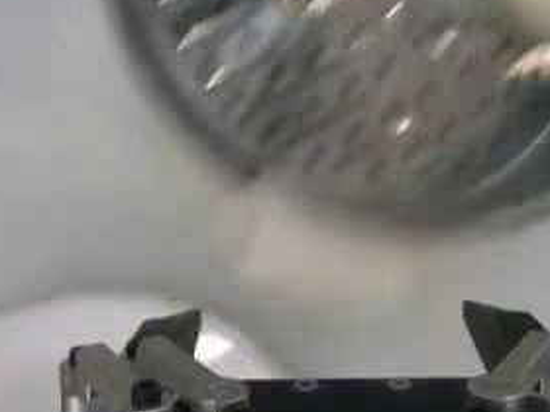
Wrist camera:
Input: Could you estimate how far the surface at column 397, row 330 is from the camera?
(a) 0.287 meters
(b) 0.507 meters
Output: (b)
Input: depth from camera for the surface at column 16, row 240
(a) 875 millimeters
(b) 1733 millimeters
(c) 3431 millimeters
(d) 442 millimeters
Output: (d)
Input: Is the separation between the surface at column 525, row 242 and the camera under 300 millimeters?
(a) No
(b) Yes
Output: (a)
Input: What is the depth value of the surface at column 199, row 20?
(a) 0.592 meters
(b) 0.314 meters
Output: (b)
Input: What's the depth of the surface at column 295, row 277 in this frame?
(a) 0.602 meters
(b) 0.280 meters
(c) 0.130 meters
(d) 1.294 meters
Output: (b)
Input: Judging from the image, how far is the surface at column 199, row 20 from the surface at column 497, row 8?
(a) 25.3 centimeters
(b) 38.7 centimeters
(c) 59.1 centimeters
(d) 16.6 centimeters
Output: (d)
